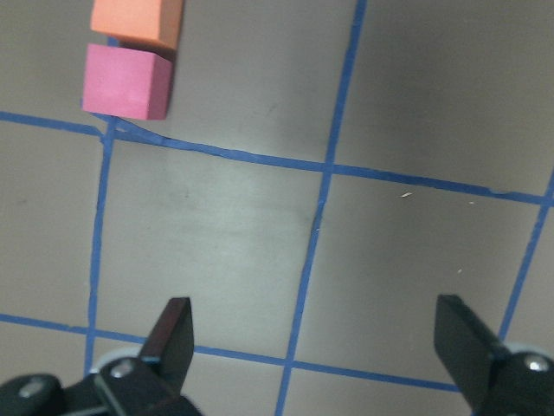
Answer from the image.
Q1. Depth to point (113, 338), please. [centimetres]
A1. Around 48.2 cm

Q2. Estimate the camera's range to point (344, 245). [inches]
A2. Around 17.7 in

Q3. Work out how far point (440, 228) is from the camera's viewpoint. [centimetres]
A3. Around 44.4 cm

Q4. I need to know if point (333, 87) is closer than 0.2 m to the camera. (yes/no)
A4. No

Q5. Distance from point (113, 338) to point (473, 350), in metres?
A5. Around 0.464 m

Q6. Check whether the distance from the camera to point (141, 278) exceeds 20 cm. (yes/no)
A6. Yes

